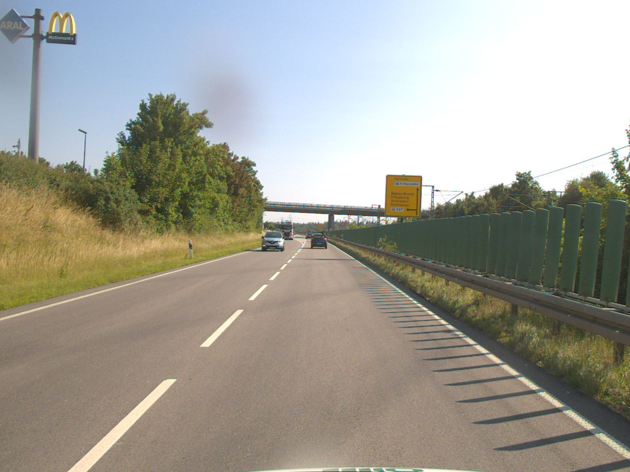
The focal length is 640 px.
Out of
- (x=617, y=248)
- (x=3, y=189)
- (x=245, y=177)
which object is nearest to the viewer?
(x=617, y=248)

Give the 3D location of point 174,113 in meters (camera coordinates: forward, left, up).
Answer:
(48.55, 10.62, 8.87)

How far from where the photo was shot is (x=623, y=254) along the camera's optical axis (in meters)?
7.64

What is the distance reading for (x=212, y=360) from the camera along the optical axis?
7613 mm

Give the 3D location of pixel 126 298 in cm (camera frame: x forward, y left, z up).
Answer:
(1418, 416, -132)

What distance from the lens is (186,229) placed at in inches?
1965

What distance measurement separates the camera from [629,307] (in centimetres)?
720

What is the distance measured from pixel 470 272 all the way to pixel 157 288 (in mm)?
8058

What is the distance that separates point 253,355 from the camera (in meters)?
8.03

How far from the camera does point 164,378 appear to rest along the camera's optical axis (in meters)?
6.65

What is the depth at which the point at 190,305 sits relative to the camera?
13191mm

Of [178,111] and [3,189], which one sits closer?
[3,189]

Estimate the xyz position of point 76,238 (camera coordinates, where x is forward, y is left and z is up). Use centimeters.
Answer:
(2717, 1001, -11)

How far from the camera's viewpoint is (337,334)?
960cm

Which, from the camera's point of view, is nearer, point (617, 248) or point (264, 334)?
point (617, 248)

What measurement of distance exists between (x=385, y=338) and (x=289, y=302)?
4.96m

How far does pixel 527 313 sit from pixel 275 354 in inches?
209

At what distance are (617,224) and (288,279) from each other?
13.6m

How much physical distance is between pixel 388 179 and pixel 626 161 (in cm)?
2808

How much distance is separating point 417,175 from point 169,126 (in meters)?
20.6

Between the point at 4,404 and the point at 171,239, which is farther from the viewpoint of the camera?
the point at 171,239

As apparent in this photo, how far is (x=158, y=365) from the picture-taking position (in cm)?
728

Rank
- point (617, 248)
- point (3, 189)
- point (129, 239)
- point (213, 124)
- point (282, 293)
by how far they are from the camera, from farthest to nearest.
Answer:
1. point (213, 124)
2. point (129, 239)
3. point (3, 189)
4. point (282, 293)
5. point (617, 248)
